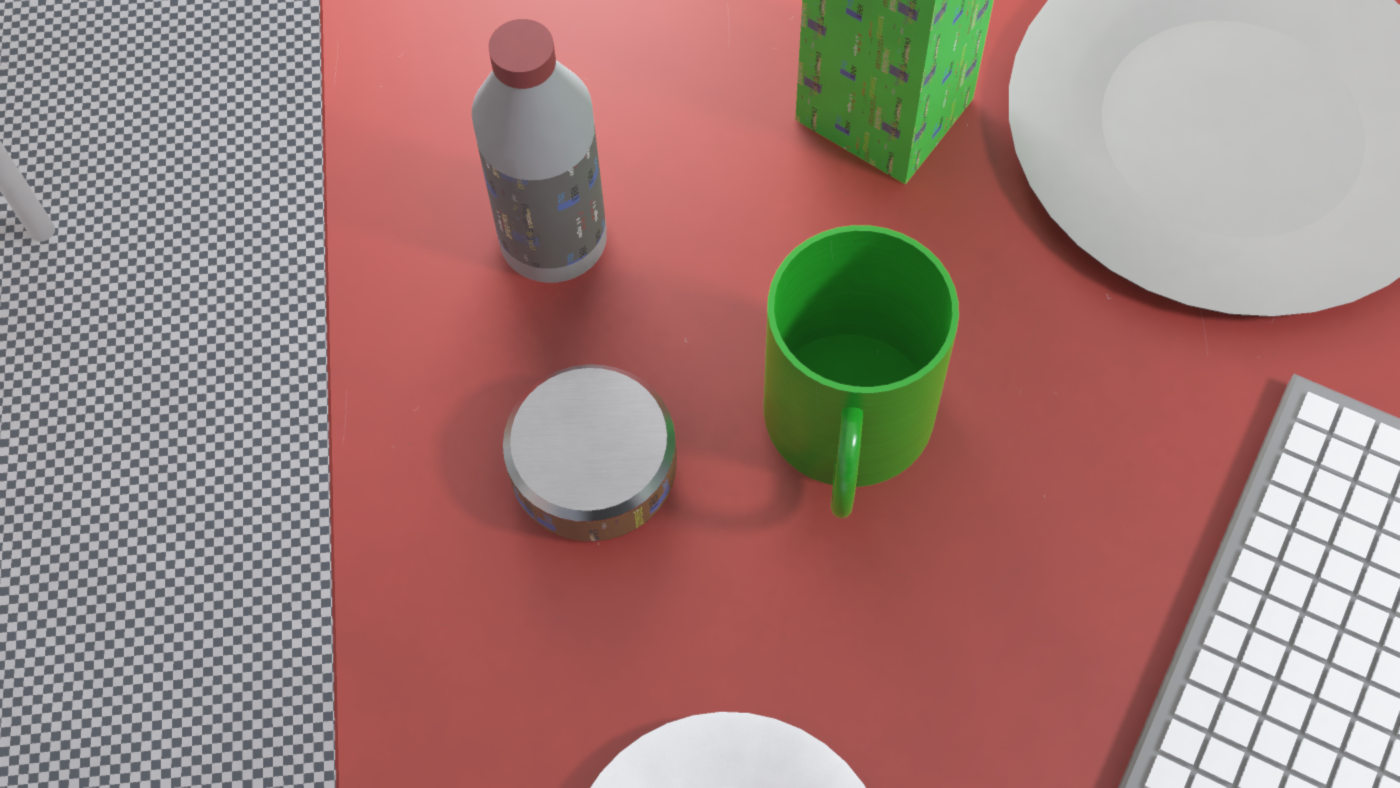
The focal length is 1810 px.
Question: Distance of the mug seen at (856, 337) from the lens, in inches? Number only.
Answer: 37.3

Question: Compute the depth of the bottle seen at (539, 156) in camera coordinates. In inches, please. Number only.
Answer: 33.9

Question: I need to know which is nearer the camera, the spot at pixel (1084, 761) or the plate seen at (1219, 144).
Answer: spot at pixel (1084, 761)

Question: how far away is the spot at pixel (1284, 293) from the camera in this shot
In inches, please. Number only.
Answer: 37.2

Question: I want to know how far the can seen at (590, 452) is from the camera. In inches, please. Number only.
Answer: 34.9

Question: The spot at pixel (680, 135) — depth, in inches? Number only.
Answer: 39.7

